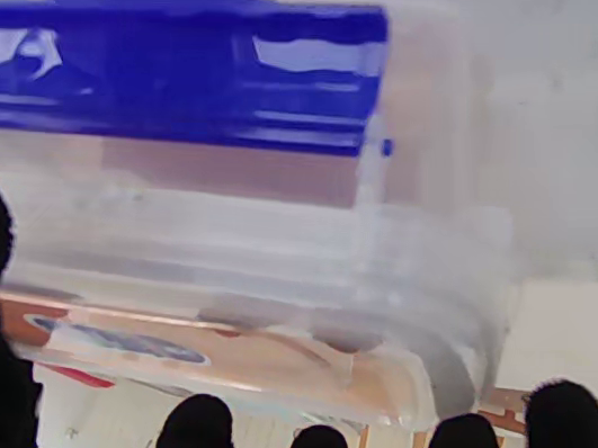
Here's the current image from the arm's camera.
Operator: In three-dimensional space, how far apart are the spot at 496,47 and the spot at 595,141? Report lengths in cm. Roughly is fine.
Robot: ~4 centimetres
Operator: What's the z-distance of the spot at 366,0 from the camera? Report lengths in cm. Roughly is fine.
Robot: ~13 centimetres
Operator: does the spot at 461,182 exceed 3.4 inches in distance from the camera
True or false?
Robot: True
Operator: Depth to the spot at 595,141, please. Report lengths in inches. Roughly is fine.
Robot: ~7 inches
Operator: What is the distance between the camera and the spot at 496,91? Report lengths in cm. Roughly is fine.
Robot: ~16 centimetres
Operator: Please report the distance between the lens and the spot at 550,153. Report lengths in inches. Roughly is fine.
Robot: ~7 inches
